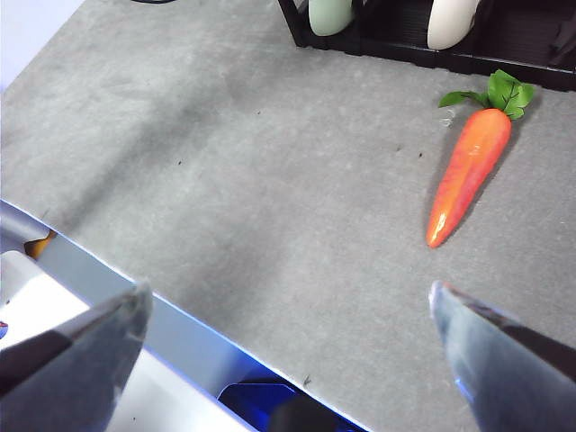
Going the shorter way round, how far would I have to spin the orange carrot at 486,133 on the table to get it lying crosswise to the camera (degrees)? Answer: 55
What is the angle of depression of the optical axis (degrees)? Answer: 57
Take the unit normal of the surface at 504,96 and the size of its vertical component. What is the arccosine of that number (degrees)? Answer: 24
